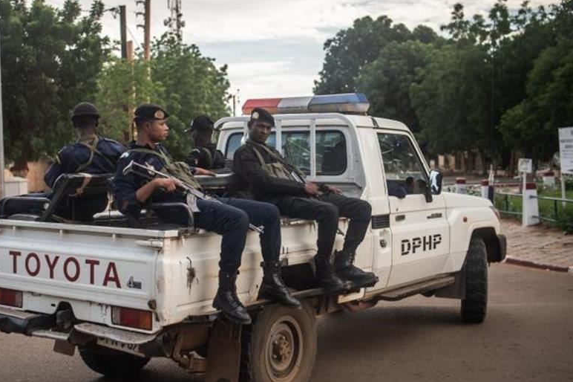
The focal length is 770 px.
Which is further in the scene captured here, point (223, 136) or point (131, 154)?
point (223, 136)

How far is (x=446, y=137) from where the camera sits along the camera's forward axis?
22129 millimetres

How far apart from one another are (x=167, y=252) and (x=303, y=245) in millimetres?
1322

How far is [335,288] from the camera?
5.23 metres

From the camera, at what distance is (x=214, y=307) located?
440 cm

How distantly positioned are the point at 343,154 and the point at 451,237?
5.16 ft

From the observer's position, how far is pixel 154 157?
4671 millimetres

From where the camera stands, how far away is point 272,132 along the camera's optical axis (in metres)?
6.54

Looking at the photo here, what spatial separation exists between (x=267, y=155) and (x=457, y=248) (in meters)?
2.58

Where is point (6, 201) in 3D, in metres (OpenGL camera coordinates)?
(-2.02, -0.08, -5.45)

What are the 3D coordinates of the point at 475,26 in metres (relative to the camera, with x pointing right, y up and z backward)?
(5.49, 4.79, -22.95)

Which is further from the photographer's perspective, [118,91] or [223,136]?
[118,91]

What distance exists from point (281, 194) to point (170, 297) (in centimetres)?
149

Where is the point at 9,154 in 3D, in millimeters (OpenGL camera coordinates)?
(-7069, 921, -19311)

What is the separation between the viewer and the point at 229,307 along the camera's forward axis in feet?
14.2

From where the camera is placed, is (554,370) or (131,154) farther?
(554,370)

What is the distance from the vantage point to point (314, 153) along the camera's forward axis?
6.30 meters

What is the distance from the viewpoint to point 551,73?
17.7 metres

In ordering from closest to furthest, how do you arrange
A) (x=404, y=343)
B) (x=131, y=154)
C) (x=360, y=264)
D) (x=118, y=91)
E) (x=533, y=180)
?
(x=131, y=154) → (x=360, y=264) → (x=404, y=343) → (x=533, y=180) → (x=118, y=91)

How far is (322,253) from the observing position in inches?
207

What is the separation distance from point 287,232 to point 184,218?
2.79 feet

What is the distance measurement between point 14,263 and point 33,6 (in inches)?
741

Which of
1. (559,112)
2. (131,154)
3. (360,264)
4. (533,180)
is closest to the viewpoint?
(131,154)
